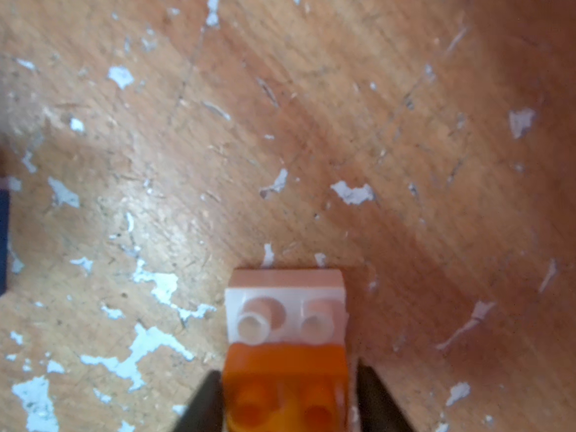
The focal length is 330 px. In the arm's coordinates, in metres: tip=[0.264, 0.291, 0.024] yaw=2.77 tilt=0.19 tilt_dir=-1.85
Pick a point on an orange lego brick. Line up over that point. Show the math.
Orange lego brick: at (288, 426)
Where the gripper would land: (292, 386)
Error right in the picture ≈ -0.001 m
Error up in the picture ≈ 0.001 m
Picture right, in the arm's axes = (cos(yaw), sin(yaw)) = (cos(2.77), sin(2.77)) = (-0.932, 0.363)
Picture up, in the arm's axes = (-sin(yaw), cos(yaw)) = (-0.363, -0.932)
Move = error right × picture right + error up × picture up = -0.001 × (-0.932, 0.363) + 0.001 × (-0.363, -0.932) = (0.001, -0.001) m
Target = tip + move = (0.264, 0.291) + (0.001, -0.001) = (0.265, 0.290) m
Distance to move = √(0.001² + (-0.001)²) = 0.001 m
Lined up to begin with (within 0.02 m)? 0.001 < 0.02, so yes
